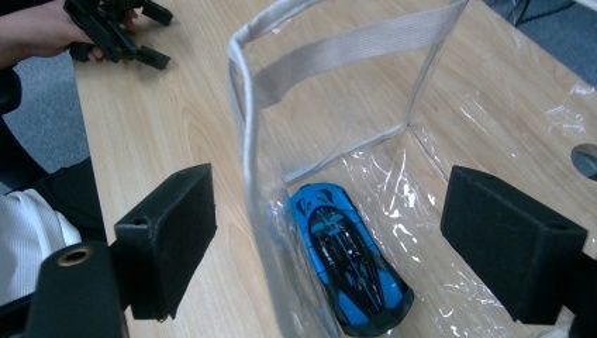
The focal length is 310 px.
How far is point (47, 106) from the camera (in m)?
1.216
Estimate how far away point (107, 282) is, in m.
0.054
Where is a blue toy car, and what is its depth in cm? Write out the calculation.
Position in the image: (369, 295)
Edge pixels: (317, 272), (375, 243)
Apparent span = sqrt((375 - 317)^2 + (272 - 243)^2) = 65 px
True span: about 6.0 cm
Distance = focal length * true span / apparent span = 310 * 6.0 / 65 = 28.6 cm
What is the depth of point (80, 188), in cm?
41.4
